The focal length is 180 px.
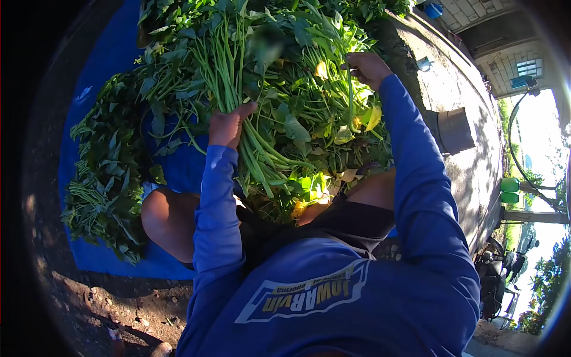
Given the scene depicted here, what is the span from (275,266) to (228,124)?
0.893 feet

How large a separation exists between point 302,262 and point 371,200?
27.5cm

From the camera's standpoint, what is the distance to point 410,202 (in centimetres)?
29.3

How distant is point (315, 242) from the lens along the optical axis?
1.203 ft

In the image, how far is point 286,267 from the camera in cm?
30.7

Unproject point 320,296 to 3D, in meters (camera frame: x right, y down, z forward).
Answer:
(0.026, 0.163, 0.230)

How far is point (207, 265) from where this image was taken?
0.932 ft

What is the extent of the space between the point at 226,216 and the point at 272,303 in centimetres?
17.2

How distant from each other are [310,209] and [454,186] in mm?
934

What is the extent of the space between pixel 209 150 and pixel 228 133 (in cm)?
4.7

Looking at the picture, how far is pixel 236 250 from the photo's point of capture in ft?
1.065

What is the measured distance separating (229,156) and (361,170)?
0.674 metres

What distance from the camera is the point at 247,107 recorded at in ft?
1.071

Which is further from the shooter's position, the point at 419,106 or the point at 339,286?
the point at 419,106

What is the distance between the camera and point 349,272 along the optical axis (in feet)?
0.888

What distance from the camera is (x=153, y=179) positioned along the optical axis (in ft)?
2.005

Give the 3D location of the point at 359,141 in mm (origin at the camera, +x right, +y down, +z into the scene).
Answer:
(240, -180, 739)

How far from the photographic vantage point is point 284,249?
1.140 feet

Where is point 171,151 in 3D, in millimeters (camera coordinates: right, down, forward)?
(-558, -140, 624)
